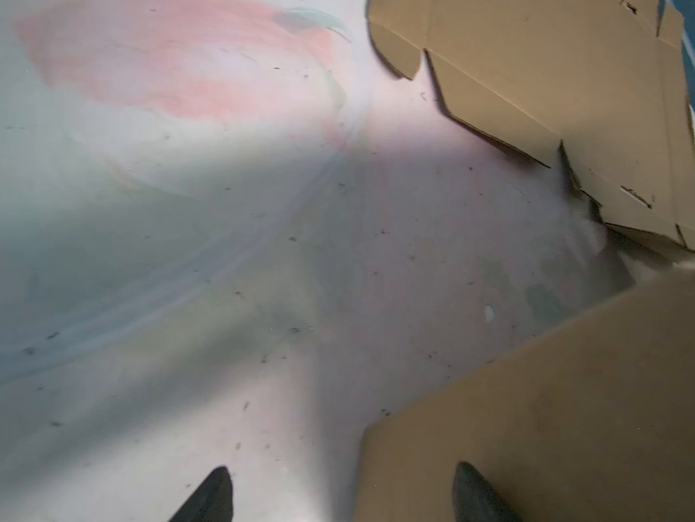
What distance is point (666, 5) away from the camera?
0.51 meters

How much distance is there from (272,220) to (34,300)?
0.11 meters

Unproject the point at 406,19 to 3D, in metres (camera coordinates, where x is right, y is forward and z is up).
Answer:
(0.045, 0.270, 0.172)

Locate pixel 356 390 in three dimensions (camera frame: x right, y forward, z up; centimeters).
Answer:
(0.5, 18.6, -7.0)

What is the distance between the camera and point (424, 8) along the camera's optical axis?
0.28m

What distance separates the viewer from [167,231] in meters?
0.16

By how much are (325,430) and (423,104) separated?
0.743ft

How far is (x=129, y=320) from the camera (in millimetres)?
147

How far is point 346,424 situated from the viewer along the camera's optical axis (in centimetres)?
17.8

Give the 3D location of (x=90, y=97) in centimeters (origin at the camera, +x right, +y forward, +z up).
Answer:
(-12.4, 16.3, 7.3)

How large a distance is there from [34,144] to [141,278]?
71 mm

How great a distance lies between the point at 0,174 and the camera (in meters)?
0.14

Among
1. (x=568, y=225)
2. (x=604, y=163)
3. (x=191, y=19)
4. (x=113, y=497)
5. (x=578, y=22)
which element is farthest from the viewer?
(x=578, y=22)

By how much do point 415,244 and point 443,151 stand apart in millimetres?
79

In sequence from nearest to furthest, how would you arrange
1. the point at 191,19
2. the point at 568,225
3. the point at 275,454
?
the point at 275,454 → the point at 191,19 → the point at 568,225

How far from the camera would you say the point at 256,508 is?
149 mm

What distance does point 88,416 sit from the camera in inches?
5.19

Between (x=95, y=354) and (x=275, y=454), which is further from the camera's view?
(x=275, y=454)

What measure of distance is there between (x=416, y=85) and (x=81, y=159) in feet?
0.73

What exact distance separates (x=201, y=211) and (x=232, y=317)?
5.4cm

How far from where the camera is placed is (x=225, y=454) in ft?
0.49

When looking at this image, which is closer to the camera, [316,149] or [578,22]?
[316,149]
